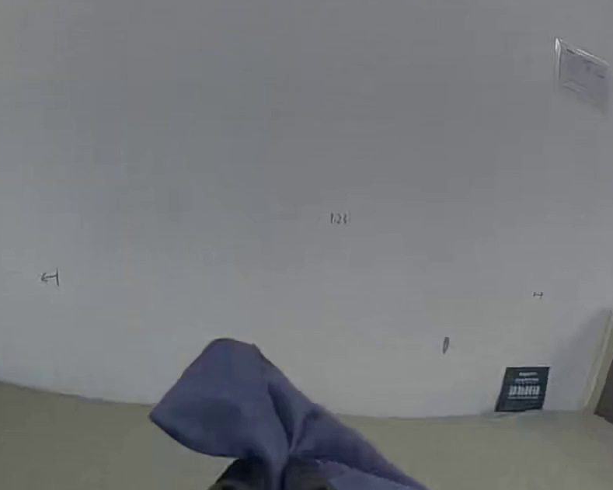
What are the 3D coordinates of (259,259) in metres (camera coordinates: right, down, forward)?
(-0.102, 0.032, 0.966)

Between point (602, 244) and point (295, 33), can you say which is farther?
point (602, 244)

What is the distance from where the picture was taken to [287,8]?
2.916ft

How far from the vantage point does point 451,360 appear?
3.609ft

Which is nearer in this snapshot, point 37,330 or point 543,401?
point 37,330

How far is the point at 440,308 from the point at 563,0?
95.3 centimetres

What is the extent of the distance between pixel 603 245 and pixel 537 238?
278 mm

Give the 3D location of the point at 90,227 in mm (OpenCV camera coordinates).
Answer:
(-468, -45, 886)

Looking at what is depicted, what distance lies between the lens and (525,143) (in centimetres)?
104.7

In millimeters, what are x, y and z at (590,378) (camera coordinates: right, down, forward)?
(918, 407, 1192)

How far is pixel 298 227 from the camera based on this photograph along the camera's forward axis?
3.187 ft

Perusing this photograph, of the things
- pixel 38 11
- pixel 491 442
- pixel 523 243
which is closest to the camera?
pixel 38 11

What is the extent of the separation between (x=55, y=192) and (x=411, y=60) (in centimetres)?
85.3

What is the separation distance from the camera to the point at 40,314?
0.889m

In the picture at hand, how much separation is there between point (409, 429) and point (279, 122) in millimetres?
777

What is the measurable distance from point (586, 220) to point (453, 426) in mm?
700

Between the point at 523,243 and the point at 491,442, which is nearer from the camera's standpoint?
the point at 491,442

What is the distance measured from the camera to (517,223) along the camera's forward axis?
1.077 meters

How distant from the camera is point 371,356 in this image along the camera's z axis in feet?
3.451

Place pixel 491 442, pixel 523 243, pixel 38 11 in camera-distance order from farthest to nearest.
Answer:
pixel 523 243 → pixel 491 442 → pixel 38 11

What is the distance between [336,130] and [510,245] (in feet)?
1.783

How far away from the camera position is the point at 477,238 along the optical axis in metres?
1.060

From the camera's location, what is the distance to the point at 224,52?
881mm
